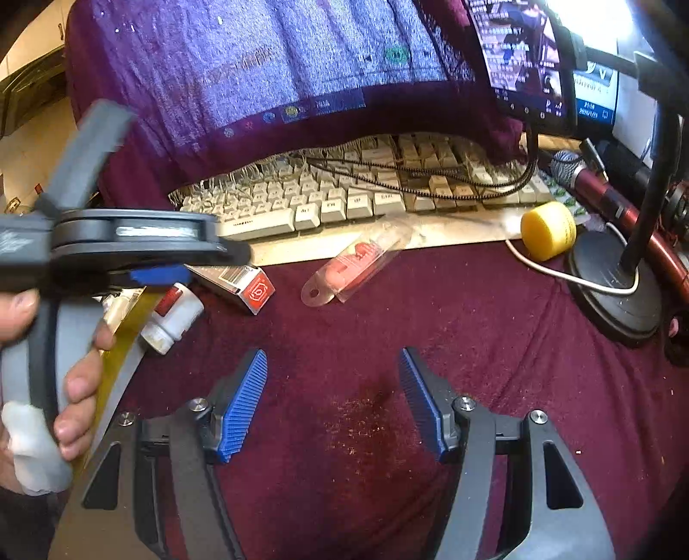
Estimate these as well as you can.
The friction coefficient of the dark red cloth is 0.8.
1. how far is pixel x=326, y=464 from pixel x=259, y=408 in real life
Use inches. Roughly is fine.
2 inches
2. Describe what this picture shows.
A gripper reaches over a desk covered in dark red cloth, with a keyboard, a phone on a stand and various small items, while a hand holds a dark tool on the left.
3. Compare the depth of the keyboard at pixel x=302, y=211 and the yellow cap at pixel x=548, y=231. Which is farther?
the keyboard
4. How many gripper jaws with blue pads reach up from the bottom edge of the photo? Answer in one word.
Two
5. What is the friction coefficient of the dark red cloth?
The friction coefficient of the dark red cloth is 0.8.
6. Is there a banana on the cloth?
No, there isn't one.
